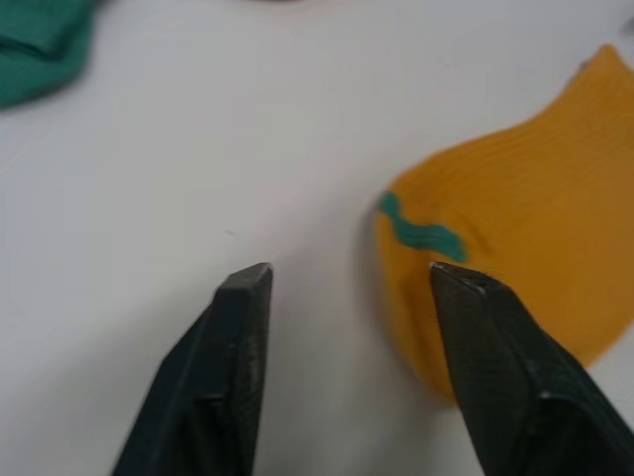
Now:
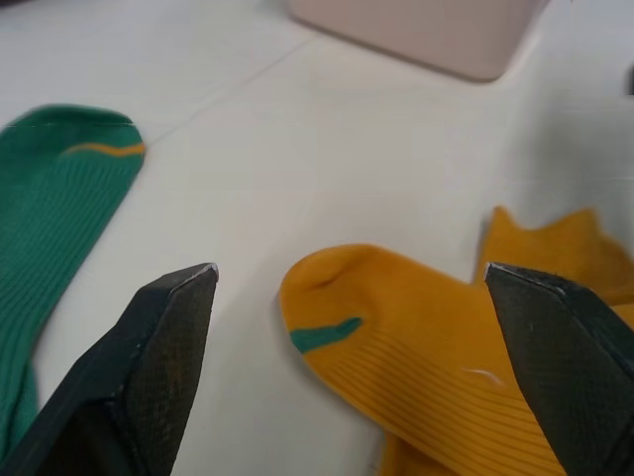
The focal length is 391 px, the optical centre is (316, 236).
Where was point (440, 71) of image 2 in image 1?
out of view
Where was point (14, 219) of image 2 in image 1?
out of view
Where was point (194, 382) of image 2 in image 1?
on the gripper
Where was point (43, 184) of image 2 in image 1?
out of view
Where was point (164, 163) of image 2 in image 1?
out of view
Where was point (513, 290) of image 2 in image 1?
on the gripper
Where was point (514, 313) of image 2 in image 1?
on the gripper
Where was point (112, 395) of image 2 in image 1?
on the gripper
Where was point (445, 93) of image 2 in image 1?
out of view
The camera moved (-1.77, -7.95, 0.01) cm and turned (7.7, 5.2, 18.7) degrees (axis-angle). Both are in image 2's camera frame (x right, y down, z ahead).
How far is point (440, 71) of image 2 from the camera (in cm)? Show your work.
In image 1: out of view, so can't triangulate
Depth by eye ≈ 34.8 cm
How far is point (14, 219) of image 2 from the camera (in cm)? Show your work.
In image 1: out of view, so can't triangulate
Depth by eye ≈ 21.2 cm
